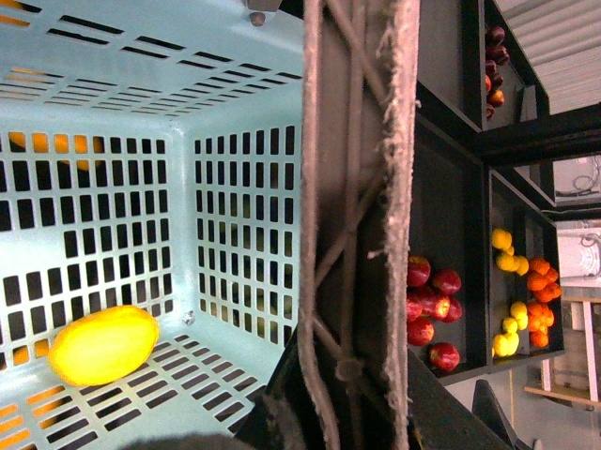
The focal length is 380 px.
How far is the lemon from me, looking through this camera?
287 mm
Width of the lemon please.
56 mm
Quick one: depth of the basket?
327 mm
